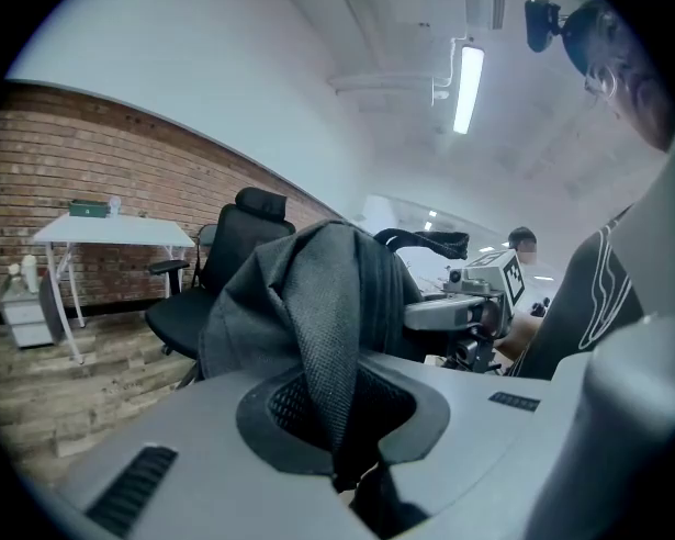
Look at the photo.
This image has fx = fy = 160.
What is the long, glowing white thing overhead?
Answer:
a ceiling light
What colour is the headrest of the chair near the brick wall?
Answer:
Black
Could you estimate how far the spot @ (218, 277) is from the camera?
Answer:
0.87 m
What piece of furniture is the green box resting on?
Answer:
a white table
